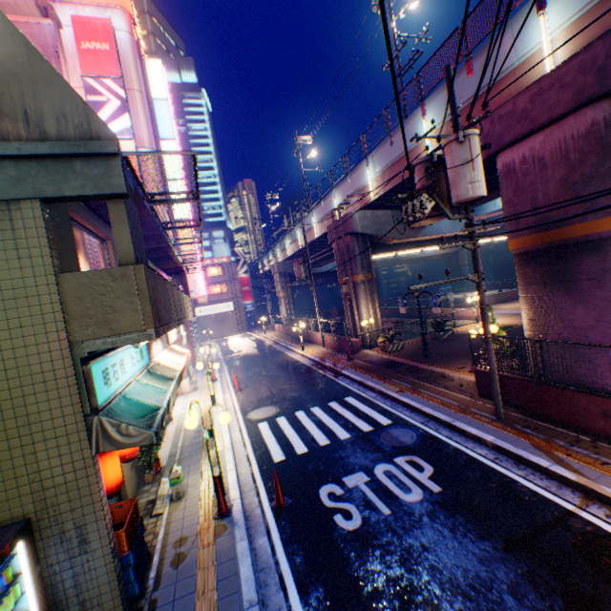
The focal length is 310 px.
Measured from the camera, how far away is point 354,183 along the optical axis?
20.0m

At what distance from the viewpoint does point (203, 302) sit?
39.8 metres

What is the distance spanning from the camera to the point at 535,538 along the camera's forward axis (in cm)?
514

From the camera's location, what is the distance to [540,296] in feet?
31.2

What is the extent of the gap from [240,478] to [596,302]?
1073 cm

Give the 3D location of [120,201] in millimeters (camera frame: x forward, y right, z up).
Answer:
(4949, -2993, 1678)

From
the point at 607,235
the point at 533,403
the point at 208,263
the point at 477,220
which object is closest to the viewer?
the point at 607,235

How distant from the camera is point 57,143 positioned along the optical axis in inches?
174

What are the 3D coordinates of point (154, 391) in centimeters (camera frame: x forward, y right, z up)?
(705, -349, -199)

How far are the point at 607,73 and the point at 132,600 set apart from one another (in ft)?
47.3

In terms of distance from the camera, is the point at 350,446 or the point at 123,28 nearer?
the point at 350,446

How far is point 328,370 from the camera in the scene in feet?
58.6

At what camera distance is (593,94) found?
7391 mm

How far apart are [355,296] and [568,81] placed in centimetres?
1475

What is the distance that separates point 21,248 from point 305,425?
9.39m

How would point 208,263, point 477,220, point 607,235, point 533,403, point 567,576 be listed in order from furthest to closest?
1. point 208,263
2. point 477,220
3. point 533,403
4. point 607,235
5. point 567,576

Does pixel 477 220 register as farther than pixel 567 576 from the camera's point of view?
Yes

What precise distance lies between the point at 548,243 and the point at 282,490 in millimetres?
10018

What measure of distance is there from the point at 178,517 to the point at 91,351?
4683 mm

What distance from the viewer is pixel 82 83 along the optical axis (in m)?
23.0

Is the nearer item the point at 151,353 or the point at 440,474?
the point at 440,474

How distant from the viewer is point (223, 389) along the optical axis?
17.8 m

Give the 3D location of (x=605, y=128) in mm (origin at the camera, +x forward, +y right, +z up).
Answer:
(7383, 7256, 4280)
